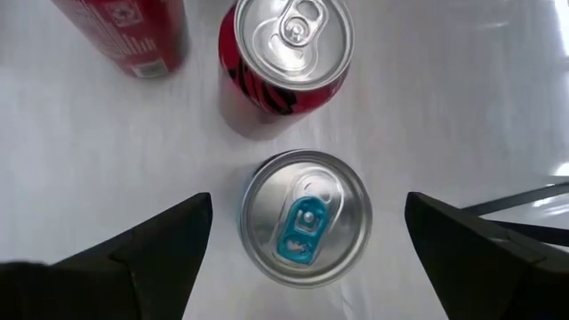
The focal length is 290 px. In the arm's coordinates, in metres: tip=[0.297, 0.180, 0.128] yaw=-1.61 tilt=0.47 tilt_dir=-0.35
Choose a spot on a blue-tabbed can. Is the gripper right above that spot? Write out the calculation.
Blue-tabbed can: pixel (306, 218)
Going straight down, the gripper lands at: (307, 206)
Error right in the image ≈ -0.001 m
Error up in the image ≈ -0.005 m
Image right, in the arm's axes = (cos(yaw), sin(yaw)) = (cos(-1.61), sin(-1.61)) = (-0.039, -0.999)
Image up, in the arm's axes = (-sin(yaw), cos(yaw)) = (0.999, -0.039)
Move = error right * image right + error up * image up = -0.001 * (-0.039, -0.999) + (-0.005) * (0.999, -0.039) = (-0.005, 0.001) m
Target = tip + move = (0.297, 0.180) + (-0.005, 0.001) = (0.292, 0.181) m
Distance to move = sqrt((-0.005)^2 + 0.001^2) = 0.005 m
Lined up (within 0.02 m)? 0.005 < 0.02, so yes
